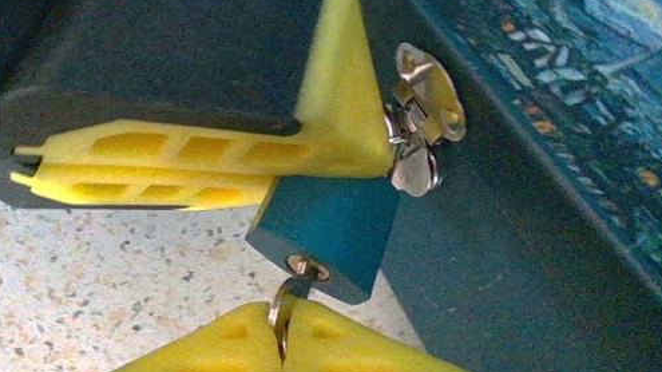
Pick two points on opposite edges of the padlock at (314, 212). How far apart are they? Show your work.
True size ≈ 2.3 cm
Edges: (273, 189), (383, 251)
Size in pixels = sqrt((383 - 273)^2 + (251 - 189)^2) = 126 px
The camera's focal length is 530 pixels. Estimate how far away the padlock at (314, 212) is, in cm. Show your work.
Distance from the camera = focal length * true size / size in pixels = 530 * 2.3 / 126 = 9.7 cm
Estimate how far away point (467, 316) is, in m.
0.123
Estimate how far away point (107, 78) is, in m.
0.060
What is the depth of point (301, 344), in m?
0.075
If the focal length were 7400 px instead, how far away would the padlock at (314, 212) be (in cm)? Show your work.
Distance from the camera = focal length * true size / size in pixels = 7400 * 2.3 / 126 = 135.1 cm
